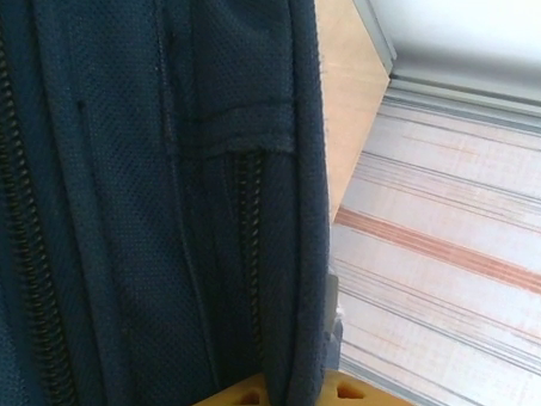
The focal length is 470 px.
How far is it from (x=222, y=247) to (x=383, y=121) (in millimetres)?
775

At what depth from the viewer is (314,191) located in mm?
72

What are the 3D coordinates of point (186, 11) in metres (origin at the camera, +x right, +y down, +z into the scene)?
(-0.016, -0.036, 0.091)

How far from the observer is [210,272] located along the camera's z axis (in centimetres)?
9.4

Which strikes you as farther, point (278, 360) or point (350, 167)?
point (350, 167)

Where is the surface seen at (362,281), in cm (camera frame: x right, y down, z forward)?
(15.2, 12.9, 76.1)

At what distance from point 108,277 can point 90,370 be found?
0.020 m

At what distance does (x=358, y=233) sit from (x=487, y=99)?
0.975 ft

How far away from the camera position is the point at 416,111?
79.8cm

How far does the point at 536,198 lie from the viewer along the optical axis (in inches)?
26.58

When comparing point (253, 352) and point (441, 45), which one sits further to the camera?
point (441, 45)

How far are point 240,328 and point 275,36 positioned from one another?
54 mm

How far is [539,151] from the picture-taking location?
690 mm

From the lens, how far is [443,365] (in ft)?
2.197

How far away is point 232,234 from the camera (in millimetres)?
86

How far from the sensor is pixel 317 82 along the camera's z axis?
7.4 cm
